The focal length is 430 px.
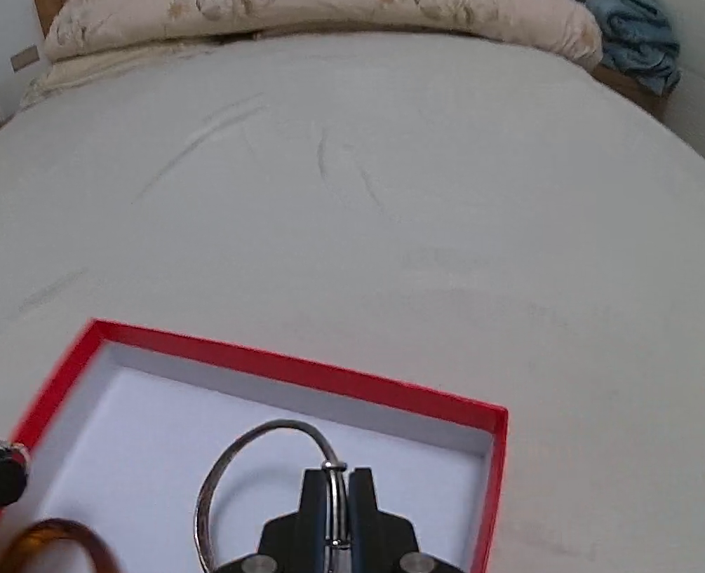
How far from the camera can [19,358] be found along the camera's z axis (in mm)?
228

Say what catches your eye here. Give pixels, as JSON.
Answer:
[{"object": "amber bangle", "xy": [25, 549]}, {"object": "thin silver bangle", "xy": [232, 465]}]

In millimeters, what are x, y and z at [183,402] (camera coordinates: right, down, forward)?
(-83, 55, 193)

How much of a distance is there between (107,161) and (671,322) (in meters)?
0.590

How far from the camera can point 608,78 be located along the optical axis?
1.092 metres

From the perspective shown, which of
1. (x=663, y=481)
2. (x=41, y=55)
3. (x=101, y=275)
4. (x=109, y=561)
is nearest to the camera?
(x=109, y=561)

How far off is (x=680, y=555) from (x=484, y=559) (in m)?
0.119

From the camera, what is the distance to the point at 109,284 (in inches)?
10.83

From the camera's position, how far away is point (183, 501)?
0.511 ft

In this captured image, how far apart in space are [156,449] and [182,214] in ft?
0.709

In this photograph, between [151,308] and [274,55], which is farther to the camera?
[274,55]

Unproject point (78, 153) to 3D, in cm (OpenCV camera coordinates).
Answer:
(-38.8, -21.2, 51.4)

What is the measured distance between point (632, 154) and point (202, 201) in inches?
19.10

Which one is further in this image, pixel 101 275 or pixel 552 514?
pixel 101 275

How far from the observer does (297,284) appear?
0.852 feet

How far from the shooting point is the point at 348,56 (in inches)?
29.75

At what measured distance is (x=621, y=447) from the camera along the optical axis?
168mm

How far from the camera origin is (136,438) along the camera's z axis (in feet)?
0.587
